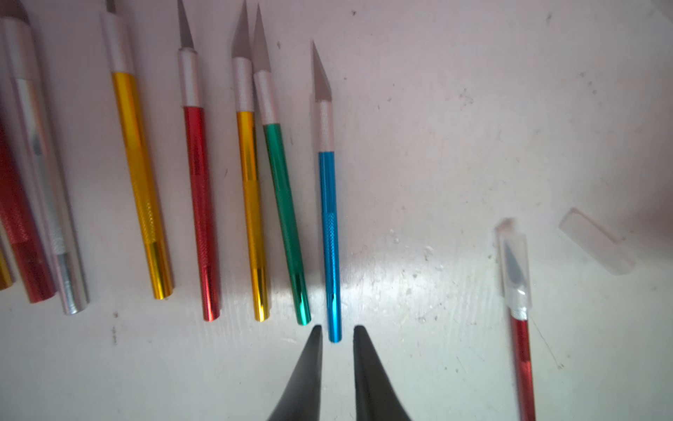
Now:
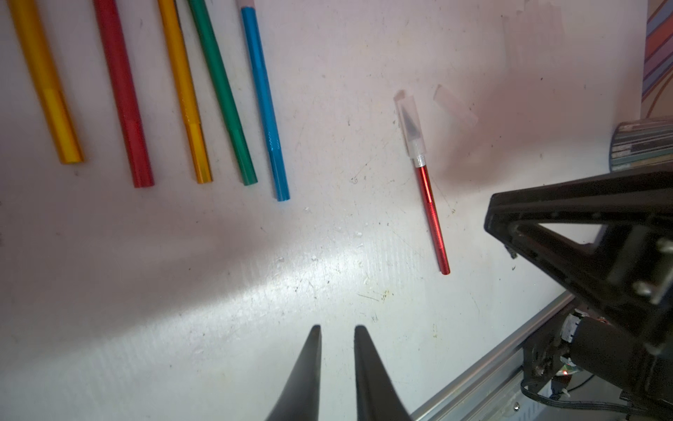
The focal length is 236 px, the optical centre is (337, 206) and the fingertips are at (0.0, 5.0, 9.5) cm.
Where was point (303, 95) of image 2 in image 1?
[375, 229]
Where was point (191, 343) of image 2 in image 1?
out of view
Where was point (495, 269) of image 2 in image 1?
out of view
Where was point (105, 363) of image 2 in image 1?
out of view
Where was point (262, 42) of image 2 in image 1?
[336, 181]
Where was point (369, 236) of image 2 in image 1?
[430, 380]
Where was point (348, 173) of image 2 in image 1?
[415, 311]
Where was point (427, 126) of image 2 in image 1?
[541, 260]
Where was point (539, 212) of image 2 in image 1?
out of view
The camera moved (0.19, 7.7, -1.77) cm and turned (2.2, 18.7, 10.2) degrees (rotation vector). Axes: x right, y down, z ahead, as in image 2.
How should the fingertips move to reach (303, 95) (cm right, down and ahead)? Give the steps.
Match in image 1: (375, 229)
Lens distortion: small
Corrected for the turn = (375, 229) rotated by (-2.2, -18.7, -10.2) degrees = (302, 238)
Parallax in y = 238 - 95 = 143 px
Pixels from centre = 238 - 206 = 32 px
Depth = (focal length * move down - pixels from centre * move ahead) / parallax = (236 * 7.7 - 32 * (-1.77)) / 143 = (1817.2 - (-56.64)) / 143 = 1873.84 / 143 = 13.1 cm
Right of the camera ≈ -1.9 cm
Down from the camera ≈ -5.8 cm
From the fingertips = (right, down, depth) - fingertips = (-1.9, -5.8, 13.1) - (0.0, 5.0, 9.5) = (-1.9, -10.8, 3.6) cm
If I closed now, would that point be between the fingertips? no
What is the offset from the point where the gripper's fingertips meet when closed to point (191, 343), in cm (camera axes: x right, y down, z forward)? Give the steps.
Match in image 1: out of view, so can't triangulate
Depth by eye ≈ 12.5 cm
Right of the camera ≈ -7.8 cm
Down from the camera ≈ 6.8 cm
From the fingertips = (right, down, depth) - fingertips = (-7.8, 6.8, 12.5) - (0.0, 5.0, 9.5) = (-7.8, 1.8, 3.0) cm
If I closed now, would that point be between the fingertips? no
